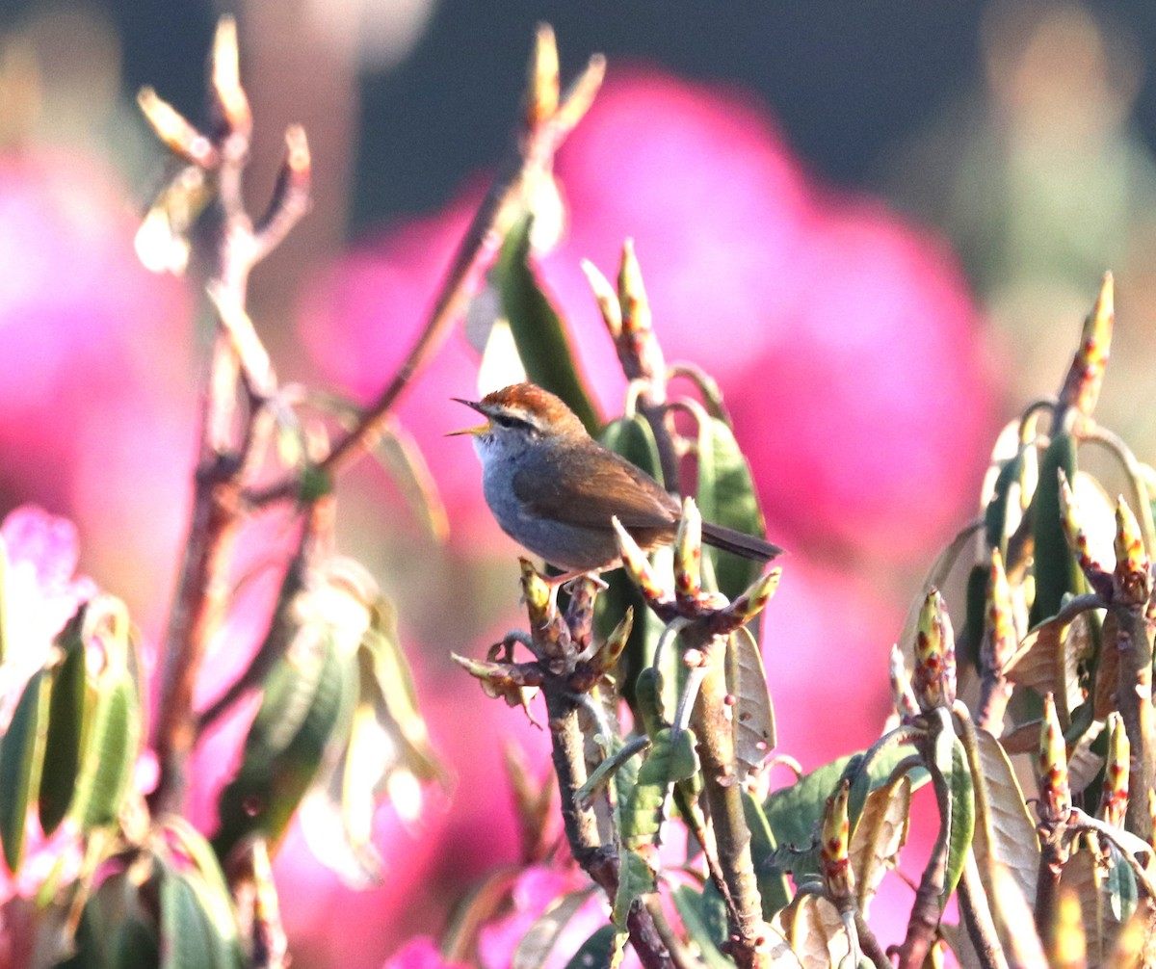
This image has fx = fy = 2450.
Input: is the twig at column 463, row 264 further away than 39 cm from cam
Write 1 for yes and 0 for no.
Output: 1
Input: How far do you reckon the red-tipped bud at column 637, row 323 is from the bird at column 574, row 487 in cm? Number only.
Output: 19.3
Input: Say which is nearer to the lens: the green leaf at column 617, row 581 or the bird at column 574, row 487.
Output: green leaf
